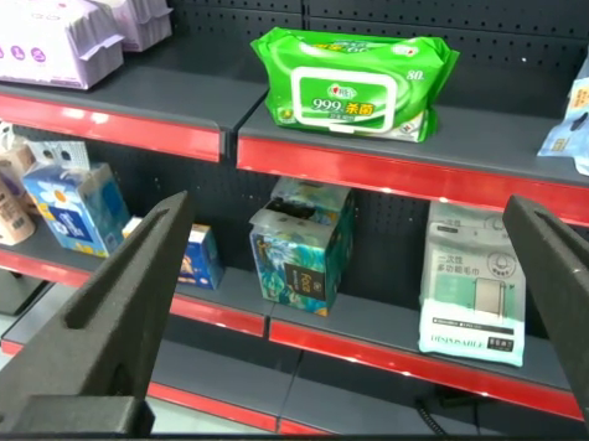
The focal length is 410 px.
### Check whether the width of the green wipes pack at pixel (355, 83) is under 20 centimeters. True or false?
true

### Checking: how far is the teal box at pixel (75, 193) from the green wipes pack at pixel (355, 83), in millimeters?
Between the teal box at pixel (75, 193) and the green wipes pack at pixel (355, 83), the distance is 561 millimeters.

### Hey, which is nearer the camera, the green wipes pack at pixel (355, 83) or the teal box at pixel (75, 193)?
Checking the green wipes pack at pixel (355, 83) against the teal box at pixel (75, 193), the one with less depth is the green wipes pack.

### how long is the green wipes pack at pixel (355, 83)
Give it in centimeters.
Measured end to end, the green wipes pack at pixel (355, 83) is approximately 18.4 centimeters.

